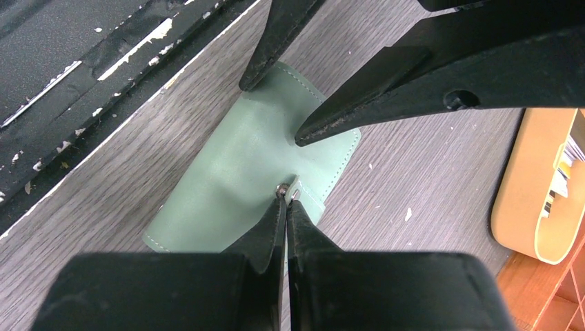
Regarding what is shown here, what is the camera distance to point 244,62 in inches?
6.14

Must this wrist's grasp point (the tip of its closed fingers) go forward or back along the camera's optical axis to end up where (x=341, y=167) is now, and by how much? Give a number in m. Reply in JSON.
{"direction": "forward", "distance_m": 0.022}

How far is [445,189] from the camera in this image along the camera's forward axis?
0.261 meters

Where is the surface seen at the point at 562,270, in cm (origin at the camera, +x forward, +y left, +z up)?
(30.5, -28.2, -10.5)

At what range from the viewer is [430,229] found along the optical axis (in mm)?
260

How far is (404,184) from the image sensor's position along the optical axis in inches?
9.19

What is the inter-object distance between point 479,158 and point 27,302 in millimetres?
337

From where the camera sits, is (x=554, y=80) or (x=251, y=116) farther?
(x=251, y=116)

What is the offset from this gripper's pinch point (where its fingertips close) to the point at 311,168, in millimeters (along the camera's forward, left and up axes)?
(8, -15, 18)

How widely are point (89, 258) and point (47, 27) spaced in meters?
0.126

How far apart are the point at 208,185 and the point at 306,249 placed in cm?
6.9

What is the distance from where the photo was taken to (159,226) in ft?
0.433

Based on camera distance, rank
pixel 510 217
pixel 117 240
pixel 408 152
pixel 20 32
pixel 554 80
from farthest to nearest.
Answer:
pixel 510 217 → pixel 408 152 → pixel 117 240 → pixel 20 32 → pixel 554 80

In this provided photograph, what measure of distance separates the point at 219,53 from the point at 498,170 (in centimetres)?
29.6

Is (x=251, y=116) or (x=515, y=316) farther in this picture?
(x=515, y=316)

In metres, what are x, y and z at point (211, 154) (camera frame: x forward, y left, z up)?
(0.138, 0.036, 0.007)

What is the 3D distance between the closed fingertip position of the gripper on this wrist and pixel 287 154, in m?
0.025

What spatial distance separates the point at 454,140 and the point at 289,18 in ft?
0.717

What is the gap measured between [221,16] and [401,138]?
0.493ft

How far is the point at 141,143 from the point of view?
139mm

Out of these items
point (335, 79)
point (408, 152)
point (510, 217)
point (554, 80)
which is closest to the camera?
point (554, 80)

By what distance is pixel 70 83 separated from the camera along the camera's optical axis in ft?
0.399

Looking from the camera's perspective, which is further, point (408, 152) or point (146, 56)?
point (408, 152)

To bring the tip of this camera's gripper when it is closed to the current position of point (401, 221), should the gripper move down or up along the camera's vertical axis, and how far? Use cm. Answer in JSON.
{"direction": "down", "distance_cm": 2.4}

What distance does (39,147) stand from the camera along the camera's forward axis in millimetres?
120

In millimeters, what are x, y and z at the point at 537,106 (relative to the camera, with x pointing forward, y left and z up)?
(68, -58, 15)

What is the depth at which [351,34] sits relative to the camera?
0.186 meters
